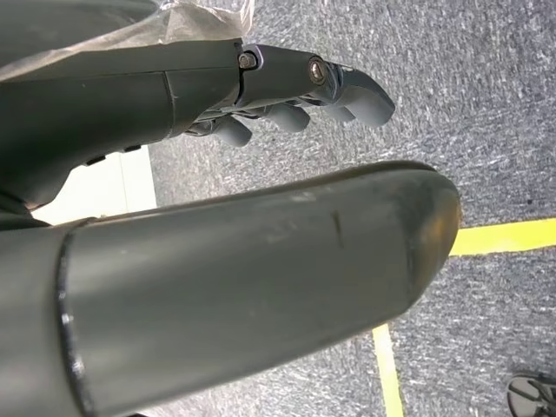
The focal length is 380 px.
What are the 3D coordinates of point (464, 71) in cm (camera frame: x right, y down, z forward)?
(26.7, -19.6, 52.9)

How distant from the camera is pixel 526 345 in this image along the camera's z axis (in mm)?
516

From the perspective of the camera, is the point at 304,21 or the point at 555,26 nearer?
the point at 555,26

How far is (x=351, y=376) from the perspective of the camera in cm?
72.6

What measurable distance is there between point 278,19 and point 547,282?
25.25 inches

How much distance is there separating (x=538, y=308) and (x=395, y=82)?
0.39 metres

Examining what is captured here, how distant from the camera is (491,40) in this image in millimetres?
501

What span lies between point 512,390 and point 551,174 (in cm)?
30.6

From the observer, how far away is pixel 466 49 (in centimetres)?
52.2

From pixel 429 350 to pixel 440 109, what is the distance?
38.9 cm

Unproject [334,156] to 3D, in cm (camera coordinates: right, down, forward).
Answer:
(10.5, -9.6, 69.7)

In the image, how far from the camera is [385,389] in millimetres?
678

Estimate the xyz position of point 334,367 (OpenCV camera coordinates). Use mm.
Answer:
(115, 321, 752)

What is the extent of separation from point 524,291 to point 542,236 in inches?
3.20

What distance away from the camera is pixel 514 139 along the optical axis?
1.642ft

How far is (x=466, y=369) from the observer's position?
0.58 metres

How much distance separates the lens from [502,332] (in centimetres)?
53.6

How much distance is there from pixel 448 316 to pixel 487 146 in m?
0.27

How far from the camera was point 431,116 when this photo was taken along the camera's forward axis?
57.1 cm
